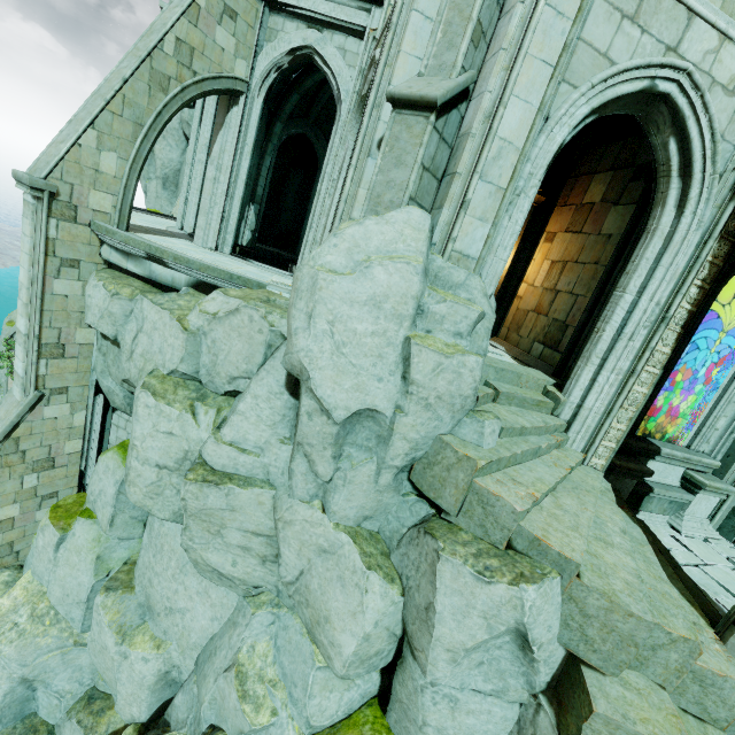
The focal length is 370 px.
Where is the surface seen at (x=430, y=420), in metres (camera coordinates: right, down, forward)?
(0.82, 0.70, 4.83)

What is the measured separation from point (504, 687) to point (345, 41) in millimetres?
13427

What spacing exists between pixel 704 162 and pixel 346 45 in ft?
28.2

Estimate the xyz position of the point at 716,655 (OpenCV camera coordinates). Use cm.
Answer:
(401, 331, 423)

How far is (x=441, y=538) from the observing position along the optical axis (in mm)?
4527

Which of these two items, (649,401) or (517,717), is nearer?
(517,717)

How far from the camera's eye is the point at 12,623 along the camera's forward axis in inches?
323

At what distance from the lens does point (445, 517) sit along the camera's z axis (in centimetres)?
500

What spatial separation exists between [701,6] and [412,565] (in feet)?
27.4

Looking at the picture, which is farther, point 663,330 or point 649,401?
point 649,401

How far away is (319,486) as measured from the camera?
17.3 ft

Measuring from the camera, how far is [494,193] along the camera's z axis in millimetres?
5000

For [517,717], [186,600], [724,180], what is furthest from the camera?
[186,600]

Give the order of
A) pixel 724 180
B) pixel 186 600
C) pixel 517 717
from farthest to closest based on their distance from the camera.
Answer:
1. pixel 186 600
2. pixel 724 180
3. pixel 517 717

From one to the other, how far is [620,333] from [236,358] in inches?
270

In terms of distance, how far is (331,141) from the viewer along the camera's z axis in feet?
33.1

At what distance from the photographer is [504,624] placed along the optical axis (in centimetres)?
399

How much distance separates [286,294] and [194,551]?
529 cm

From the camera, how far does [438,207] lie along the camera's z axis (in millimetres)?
5332

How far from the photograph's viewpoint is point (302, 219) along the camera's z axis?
21.2 metres

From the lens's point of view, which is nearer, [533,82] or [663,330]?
[533,82]

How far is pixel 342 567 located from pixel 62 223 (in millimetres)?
9132

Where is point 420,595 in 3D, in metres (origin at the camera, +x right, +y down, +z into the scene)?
(0.67, 2.87, 4.62)
